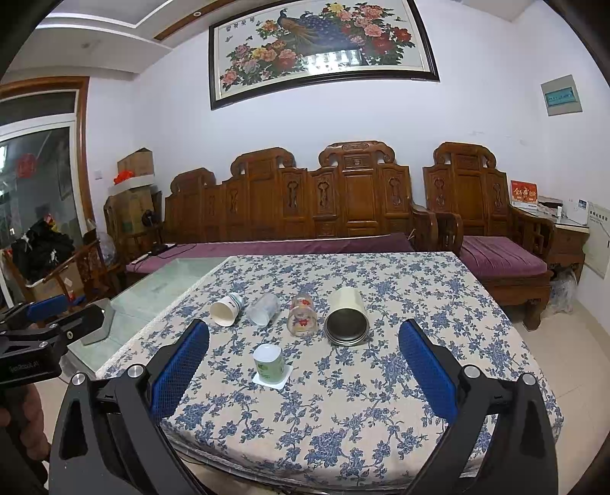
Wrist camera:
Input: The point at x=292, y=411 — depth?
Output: 31.9 cm.
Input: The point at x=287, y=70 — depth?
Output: 137.3 cm.
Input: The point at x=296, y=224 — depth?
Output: 164.5 cm.
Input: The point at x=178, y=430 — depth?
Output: 27.3 cm.
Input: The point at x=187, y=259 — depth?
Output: 113.5 cm.
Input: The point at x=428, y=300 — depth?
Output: 55.7 cm.
